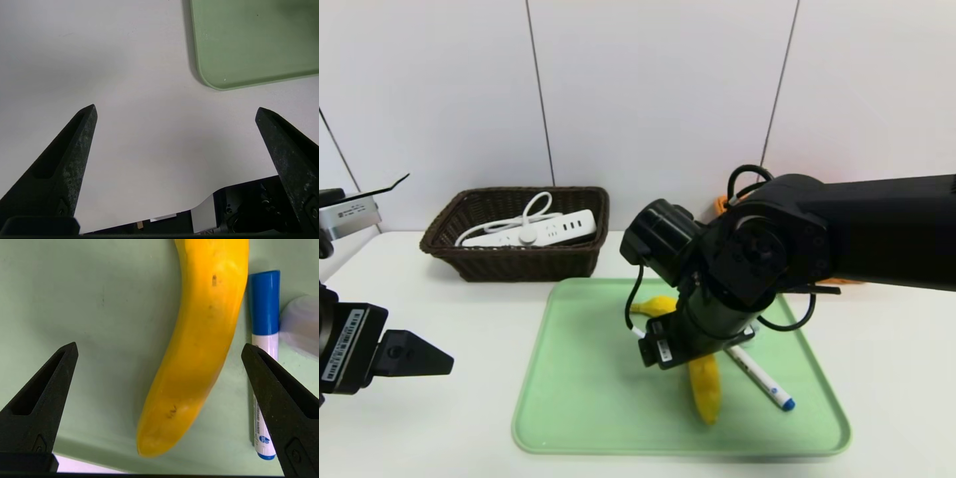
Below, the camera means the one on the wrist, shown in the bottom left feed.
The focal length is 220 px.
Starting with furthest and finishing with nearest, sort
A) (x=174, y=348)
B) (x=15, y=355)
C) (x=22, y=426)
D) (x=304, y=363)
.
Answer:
(x=304, y=363), (x=15, y=355), (x=174, y=348), (x=22, y=426)

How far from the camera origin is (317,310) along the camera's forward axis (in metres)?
0.124

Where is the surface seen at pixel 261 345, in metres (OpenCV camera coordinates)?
(0.066, -0.008, 0.147)

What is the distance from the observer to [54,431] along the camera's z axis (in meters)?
0.084

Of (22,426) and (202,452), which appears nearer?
(22,426)

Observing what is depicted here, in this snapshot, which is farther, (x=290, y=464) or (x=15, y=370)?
(x=15, y=370)

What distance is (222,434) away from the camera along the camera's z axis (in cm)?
18.4

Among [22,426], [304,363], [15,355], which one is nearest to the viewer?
[22,426]

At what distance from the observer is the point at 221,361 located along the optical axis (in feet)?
0.406

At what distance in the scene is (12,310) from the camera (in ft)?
0.441

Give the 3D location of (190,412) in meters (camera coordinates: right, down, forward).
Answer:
(0.018, 0.033, 0.133)

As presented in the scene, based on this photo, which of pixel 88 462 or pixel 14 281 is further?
pixel 88 462

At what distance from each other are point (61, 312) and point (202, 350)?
0.309ft

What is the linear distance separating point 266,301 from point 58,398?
12.8 centimetres

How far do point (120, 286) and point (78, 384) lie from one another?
0.077 m

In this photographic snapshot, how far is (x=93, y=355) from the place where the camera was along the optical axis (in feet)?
0.493

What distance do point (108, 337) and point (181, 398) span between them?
0.064 meters

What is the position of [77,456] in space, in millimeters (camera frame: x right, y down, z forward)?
(-67, 81, 170)

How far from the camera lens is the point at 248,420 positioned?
0.182 meters

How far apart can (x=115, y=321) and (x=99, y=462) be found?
0.382 feet

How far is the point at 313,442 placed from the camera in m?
0.070

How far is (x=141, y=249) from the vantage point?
132 millimetres

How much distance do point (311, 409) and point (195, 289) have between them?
0.071 meters
